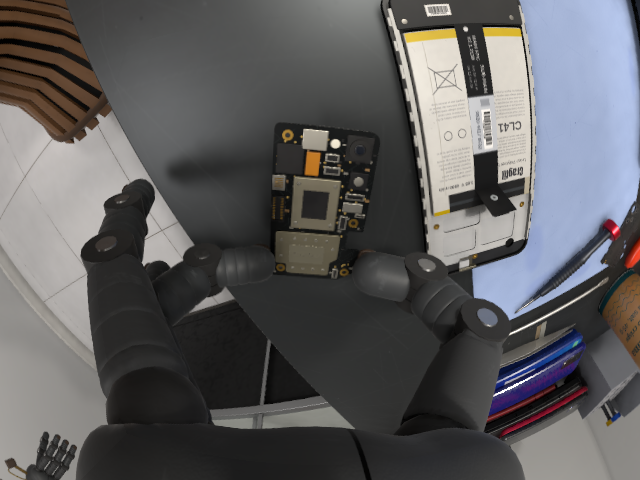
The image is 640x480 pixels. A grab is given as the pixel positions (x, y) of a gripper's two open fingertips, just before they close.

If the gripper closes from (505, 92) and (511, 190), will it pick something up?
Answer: No

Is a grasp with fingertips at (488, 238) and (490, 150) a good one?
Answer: Yes

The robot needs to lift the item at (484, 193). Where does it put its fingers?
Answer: [[488, 172], [492, 218]]

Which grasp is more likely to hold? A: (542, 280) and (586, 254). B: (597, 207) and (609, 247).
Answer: B

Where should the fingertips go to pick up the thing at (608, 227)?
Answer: [[576, 233], [593, 261]]

